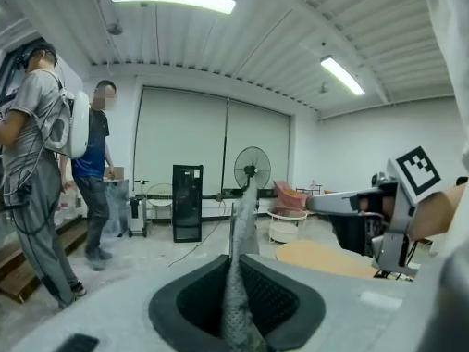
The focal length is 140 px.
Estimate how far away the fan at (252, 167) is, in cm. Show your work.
Physical size: about 67.8 cm
Edges: (234, 167), (270, 167)
Size in the image = 270 - 234 = 36 px
Distance from the camera = focal length * physical size / size in the image = 140 * 67.8 / 36 = 263.7 cm
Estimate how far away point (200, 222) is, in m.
1.886
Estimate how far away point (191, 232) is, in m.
1.857
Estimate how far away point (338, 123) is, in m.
3.123
